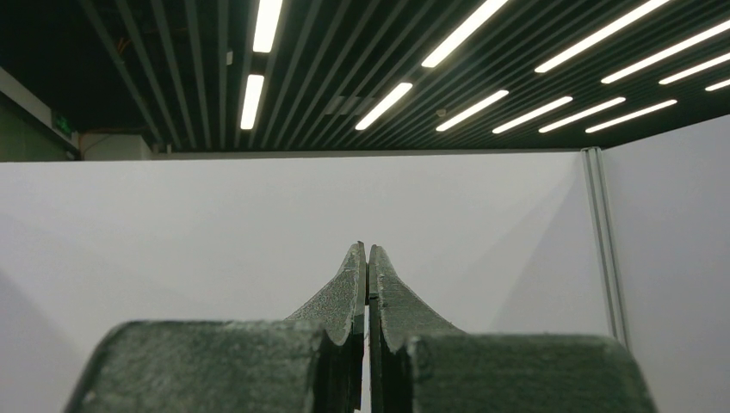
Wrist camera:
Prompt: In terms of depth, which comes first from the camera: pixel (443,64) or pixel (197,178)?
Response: pixel (197,178)

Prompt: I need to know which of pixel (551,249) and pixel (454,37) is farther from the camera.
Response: pixel (454,37)

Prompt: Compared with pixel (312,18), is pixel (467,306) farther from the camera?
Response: no

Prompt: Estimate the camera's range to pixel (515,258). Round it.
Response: 81 centimeters

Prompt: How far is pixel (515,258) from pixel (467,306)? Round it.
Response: 16 centimeters

